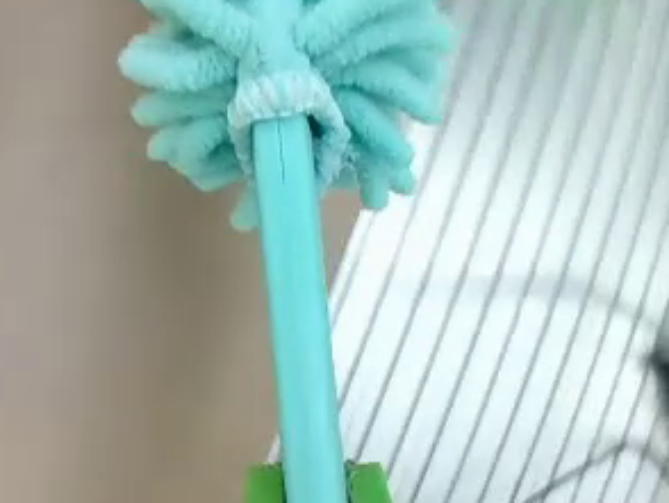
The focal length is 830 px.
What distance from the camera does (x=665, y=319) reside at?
744 mm

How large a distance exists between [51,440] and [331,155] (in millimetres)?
373

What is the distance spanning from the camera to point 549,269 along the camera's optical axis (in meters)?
0.71

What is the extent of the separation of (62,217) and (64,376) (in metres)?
0.09

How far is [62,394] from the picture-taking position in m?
0.45

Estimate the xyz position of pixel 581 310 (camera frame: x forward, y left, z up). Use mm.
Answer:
(717, -221, -52)

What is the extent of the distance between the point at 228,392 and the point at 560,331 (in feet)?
1.14

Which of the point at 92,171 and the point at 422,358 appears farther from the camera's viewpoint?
the point at 422,358

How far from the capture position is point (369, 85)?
0.14 m

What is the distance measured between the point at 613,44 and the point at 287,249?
2.301 feet

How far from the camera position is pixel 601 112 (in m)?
0.73

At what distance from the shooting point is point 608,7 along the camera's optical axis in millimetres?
742

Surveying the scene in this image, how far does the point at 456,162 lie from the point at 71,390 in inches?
14.91

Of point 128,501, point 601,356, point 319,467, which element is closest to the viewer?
point 319,467

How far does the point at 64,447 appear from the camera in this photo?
0.45 metres

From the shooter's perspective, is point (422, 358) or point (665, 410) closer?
point (422, 358)

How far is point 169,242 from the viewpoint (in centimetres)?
47.6

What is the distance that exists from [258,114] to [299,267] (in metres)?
0.02

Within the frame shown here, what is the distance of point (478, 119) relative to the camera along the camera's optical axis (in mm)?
698

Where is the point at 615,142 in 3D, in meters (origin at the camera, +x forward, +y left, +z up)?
(0.737, -0.262, 0.102)

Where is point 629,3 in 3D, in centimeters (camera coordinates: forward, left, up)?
(74.9, -28.9, 24.1)

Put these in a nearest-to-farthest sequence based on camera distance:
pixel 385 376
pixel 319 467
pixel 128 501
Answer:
pixel 319 467 → pixel 128 501 → pixel 385 376

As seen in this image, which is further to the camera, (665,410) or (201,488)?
(665,410)
